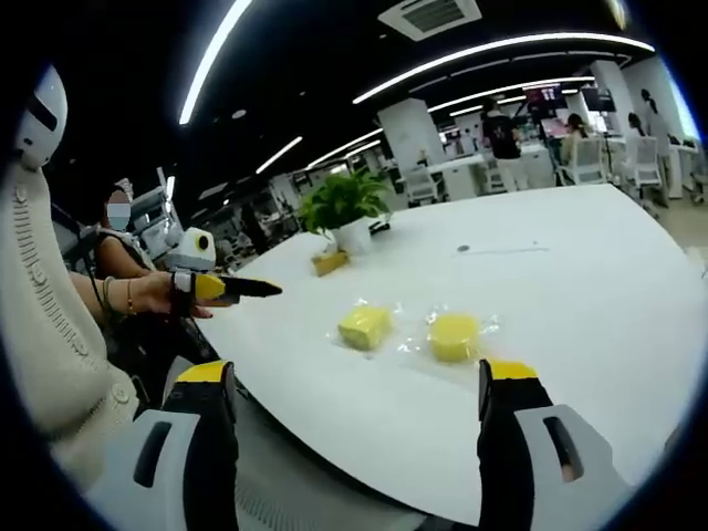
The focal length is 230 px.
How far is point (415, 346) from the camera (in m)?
0.37
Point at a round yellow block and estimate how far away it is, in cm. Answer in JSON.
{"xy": [454, 331], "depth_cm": 31.4}
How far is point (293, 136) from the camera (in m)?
4.51
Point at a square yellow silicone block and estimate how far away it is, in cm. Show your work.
Position in the image: (365, 326)
Edges: (348, 345), (384, 309)
Apparent size = √((384 - 348)² + (345 - 309)²) = 51 px
True size ≈ 10.0 cm
Distance from the camera = focal length · true size / apparent size = 230 · 10.0 / 51 = 45.1 cm
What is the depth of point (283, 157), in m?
5.09
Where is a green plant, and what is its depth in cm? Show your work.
Position in the image: (343, 199)
Edges: (301, 212), (385, 186)
Apparent size = √((385 - 301)² + (212 - 186)²) = 88 px
True size ≈ 34.5 cm
Distance from the camera = focal length · true size / apparent size = 230 · 34.5 / 88 = 90.2 cm
